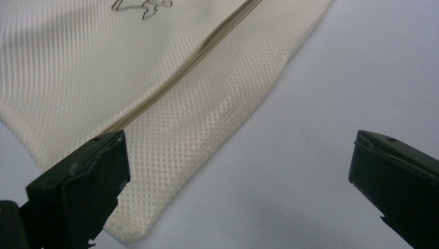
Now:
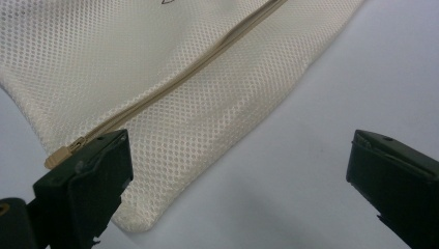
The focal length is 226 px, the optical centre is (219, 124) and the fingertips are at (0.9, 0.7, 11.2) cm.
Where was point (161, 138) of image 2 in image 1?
[148, 147]
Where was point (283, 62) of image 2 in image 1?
[262, 59]
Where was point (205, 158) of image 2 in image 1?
[193, 161]
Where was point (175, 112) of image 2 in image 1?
[161, 121]
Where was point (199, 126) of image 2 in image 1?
[184, 131]
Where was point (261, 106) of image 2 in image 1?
[244, 105]
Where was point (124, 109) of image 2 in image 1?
[112, 124]
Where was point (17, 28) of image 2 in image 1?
[6, 60]
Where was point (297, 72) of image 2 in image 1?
[277, 67]
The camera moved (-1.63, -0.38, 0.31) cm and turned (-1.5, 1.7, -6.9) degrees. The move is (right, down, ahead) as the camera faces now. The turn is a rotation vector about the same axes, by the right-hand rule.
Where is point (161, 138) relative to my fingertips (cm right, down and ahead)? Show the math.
Same point in image 1: (148, 147)
Lens distortion: small
Corrected for the turn = (148, 147) rotated by (1.5, -1.7, 6.9) degrees = (139, 132)
Disparity in x = 139 − 161 = -22 px
Pixels from centre = 139 − 219 = -80 px
Depth = (focal length × move right − pixels from centre × move ahead) / disparity = (226 × (-1.63) − (-80) × 0.31) / (-22) = (-368.38 − (-24.8)) / (-22) = -343.58 / (-22) = 15.6 cm
Right of the camera = (x − centre x) × depth / focal length = (161 − 219) × 15.6 / 226 = -4.0 cm
Down from the camera = (y − centre y) × depth / focal length = (138 − 124) × 15.6 / 226 = 1.0 cm
From the fingertips = (right, down, depth) − fingertips = (-4.0, 1.0, 15.6) − (0.9, 0.7, 11.2) = (-4.9, 0.3, 4.4) cm
Would the fingertips close on that exact spot? no
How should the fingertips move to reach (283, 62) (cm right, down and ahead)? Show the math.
Same point in image 1: (262, 59)
Lens distortion: small
Corrected for the turn = (262, 59) rotated by (1.5, -1.7, 6.9) degrees = (263, 58)
Disparity in x = 263 − 283 = -20 px
Pixels from centre = 263 − 219 = 44 px
Depth = (focal length × move right − pixels from centre × move ahead) / disparity = (226 × (-1.63) − 44 × 0.31) / (-20) = (-368.38 − 13.64) / (-20) = -382.02 / (-20) = 19.1 cm
Right of the camera = (x − centre x) × depth / focal length = (283 − 219) × 19.1 / 226 = 5.4 cm
Down from the camera = (y − centre y) × depth / focal length = (62 − 124) × 19.1 / 226 = -5.2 cm
From the fingertips = (right, down, depth) − fingertips = (5.4, -5.2, 19.1) − (0.9, 0.7, 11.2) = (4.5, -5.9, 7.9) cm
Would the fingertips close on that exact spot? no
